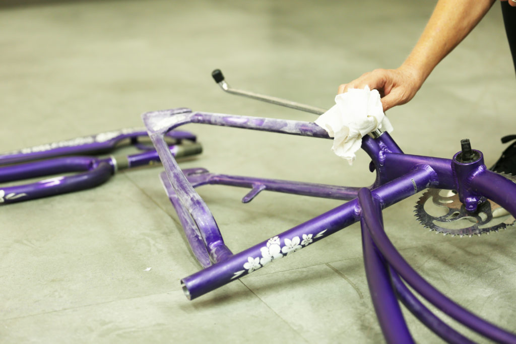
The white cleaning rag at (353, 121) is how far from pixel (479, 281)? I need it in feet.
1.0 ft.
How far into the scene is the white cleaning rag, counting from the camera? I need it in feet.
4.0 ft.
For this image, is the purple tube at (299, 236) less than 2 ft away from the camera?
No.
